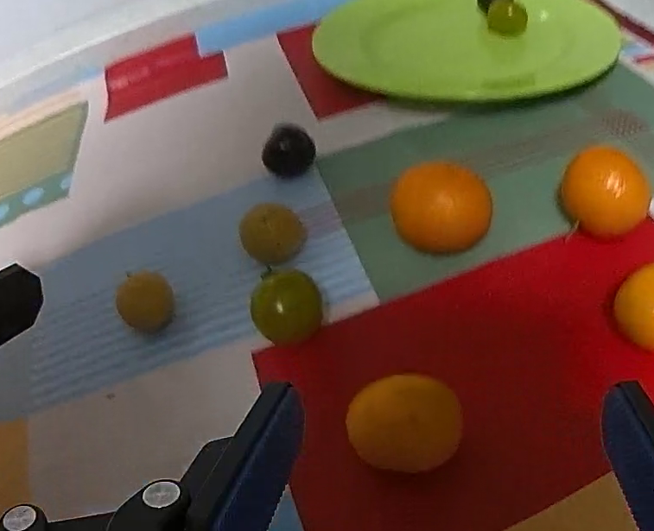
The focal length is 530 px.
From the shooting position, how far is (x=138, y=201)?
298 millimetres

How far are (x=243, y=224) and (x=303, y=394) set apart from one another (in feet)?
0.27

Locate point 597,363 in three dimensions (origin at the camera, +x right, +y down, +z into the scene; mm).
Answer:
(96, 37, 173)

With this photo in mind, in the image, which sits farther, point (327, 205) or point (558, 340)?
point (327, 205)

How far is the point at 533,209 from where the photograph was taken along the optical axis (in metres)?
0.23

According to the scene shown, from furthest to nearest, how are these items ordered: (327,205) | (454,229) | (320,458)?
(327,205)
(454,229)
(320,458)

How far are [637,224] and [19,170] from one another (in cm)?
41.5

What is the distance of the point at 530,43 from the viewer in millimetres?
336

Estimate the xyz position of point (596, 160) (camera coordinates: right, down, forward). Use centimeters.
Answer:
(11.0, -4.4, 19.6)

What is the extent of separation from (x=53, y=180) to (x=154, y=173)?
9.4 centimetres

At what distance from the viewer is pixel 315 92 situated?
1.127ft

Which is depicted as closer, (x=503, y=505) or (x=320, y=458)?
(x=503, y=505)

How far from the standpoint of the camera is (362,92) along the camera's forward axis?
0.33 meters

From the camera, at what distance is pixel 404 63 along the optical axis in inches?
13.46

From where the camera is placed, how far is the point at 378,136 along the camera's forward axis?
0.29m

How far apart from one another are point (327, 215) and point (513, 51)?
193 mm

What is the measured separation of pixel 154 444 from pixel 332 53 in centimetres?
27.2

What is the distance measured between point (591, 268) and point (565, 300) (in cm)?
2.2

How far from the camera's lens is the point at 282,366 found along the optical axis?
20.3 centimetres

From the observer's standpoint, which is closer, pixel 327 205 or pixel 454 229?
pixel 454 229

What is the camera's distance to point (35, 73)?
1.350ft

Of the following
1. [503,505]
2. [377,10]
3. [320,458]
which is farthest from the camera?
[377,10]

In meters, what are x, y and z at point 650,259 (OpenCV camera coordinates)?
(0.137, -0.002, 0.198)
